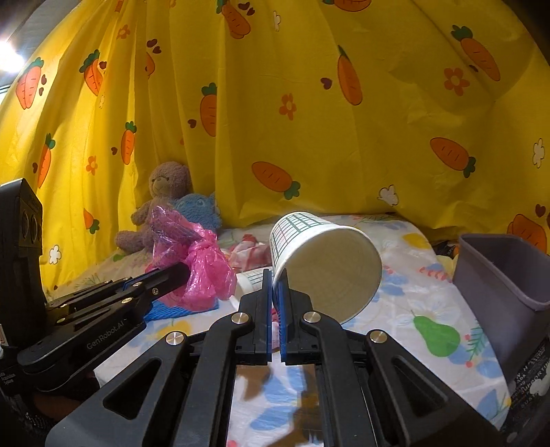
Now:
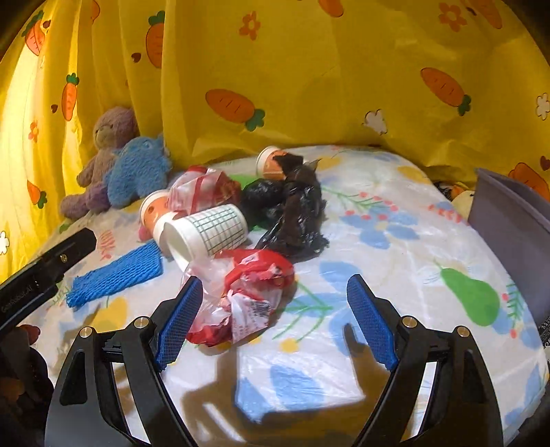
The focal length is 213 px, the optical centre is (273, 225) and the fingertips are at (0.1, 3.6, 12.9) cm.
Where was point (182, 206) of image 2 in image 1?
[239, 265]
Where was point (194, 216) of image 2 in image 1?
[248, 273]
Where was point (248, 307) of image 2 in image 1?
[277, 329]
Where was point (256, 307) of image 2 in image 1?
[280, 330]
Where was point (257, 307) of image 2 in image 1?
[280, 330]
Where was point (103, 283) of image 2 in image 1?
[170, 309]
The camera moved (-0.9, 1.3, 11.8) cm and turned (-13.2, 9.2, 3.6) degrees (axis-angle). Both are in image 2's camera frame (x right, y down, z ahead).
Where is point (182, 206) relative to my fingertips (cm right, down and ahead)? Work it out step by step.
Match in image 1: (239, 265)
Lens distortion: too large to triangulate
Depth by eye ≈ 22.0 cm
Right of the camera ≈ -10.1 cm
Down from the camera ≈ -2.1 cm
From the fingertips = (right, down, depth) - fingertips = (-10.1, -2.1, 22.0) - (0.1, 3.6, 12.9) = (-10.2, -5.7, 9.1) cm
Between the fingers? no
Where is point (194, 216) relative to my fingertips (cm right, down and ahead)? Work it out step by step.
Match in image 1: (248, 273)
Lens distortion: too large to triangulate
Depth by eye ≈ 20.5 cm
Right of the camera ≈ -8.0 cm
Down from the camera ≈ -0.8 cm
From the fingertips = (right, down, depth) - fingertips = (-8.0, -0.8, 20.5) - (0.1, 3.6, 12.9) = (-8.1, -4.4, 7.6) cm
Between the fingers? no
